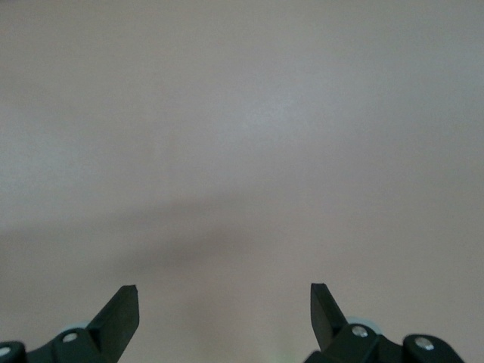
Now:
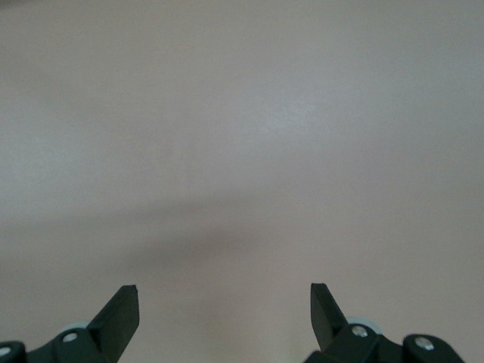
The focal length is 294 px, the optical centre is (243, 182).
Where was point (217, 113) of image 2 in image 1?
[196, 112]
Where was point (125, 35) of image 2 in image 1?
[99, 36]
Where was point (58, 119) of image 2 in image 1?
[34, 123]
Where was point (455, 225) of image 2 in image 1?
[434, 212]
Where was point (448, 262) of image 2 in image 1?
[429, 248]
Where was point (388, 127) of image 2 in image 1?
[365, 118]
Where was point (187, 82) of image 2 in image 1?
[164, 81]
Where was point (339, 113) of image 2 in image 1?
[317, 107]
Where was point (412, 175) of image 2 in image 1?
[391, 164]
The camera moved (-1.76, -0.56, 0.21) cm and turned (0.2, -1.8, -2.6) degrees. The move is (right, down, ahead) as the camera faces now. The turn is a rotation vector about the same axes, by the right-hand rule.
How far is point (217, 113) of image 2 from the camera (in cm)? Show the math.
In image 1: (196, 112)
Lens distortion: small
Without the rotation = (196, 112) rotated by (-0.2, 1.8, 2.6) degrees = (209, 112)
Disparity in x = 209 − 217 = -8 px, too small to triangulate
Depth ≈ 61.1 cm
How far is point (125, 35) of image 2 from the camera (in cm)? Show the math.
In image 1: (99, 36)
Lens distortion: small
Without the rotation = (99, 36) rotated by (-0.2, 1.8, 2.6) degrees = (117, 33)
Disparity in x = 117 − 125 = -8 px, too small to triangulate
Depth ≈ 59.7 cm
